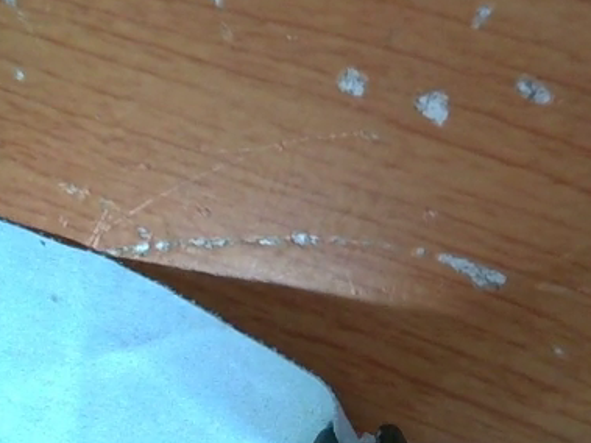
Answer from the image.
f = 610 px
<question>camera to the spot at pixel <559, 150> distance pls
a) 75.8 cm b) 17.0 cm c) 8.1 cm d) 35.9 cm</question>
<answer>c</answer>
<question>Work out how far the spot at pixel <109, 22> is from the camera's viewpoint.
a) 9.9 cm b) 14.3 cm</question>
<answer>a</answer>
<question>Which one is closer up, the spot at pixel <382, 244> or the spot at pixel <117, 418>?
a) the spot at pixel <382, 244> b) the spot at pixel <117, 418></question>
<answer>a</answer>
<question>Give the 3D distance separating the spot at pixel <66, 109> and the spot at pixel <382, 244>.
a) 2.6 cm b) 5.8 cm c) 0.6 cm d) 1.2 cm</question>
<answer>b</answer>
